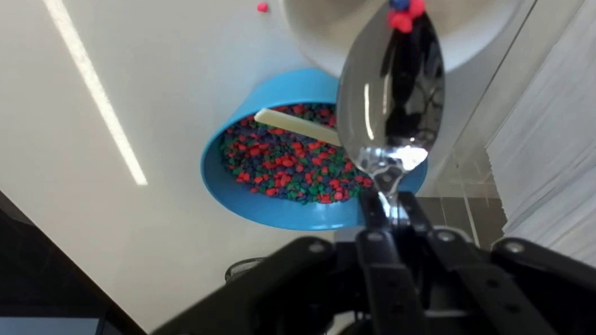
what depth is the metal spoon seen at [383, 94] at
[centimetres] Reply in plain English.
The depth of the metal spoon seen at [383, 94] is 15.2 centimetres.

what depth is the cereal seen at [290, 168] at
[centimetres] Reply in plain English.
The depth of the cereal seen at [290, 168] is 36.8 centimetres.

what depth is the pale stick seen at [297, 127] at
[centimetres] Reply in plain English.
The depth of the pale stick seen at [297, 127] is 26.4 centimetres.

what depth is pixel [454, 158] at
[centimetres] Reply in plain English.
The depth of pixel [454, 158] is 41.4 centimetres.

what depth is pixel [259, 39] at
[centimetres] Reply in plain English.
The depth of pixel [259, 39] is 30.3 centimetres.

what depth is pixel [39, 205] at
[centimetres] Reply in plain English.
The depth of pixel [39, 205] is 49.5 centimetres.

